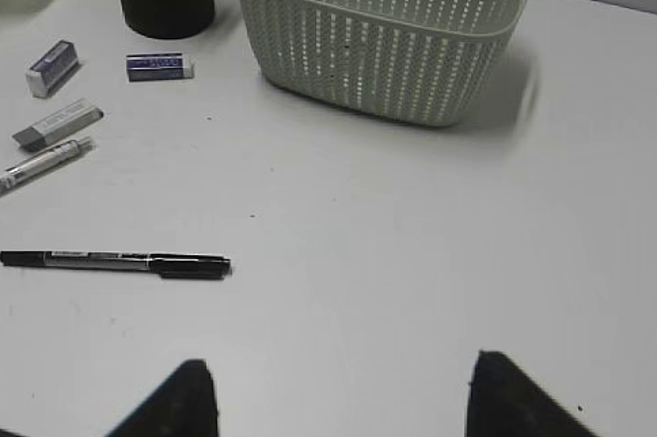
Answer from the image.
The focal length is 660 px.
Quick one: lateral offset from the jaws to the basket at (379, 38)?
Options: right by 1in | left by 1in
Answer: right by 1in
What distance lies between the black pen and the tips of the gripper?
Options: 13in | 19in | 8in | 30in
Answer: 13in
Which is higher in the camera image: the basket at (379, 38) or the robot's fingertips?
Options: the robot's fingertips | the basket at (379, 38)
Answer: the basket at (379, 38)
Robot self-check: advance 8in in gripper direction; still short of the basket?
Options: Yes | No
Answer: Yes
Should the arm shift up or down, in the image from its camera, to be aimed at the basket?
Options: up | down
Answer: up
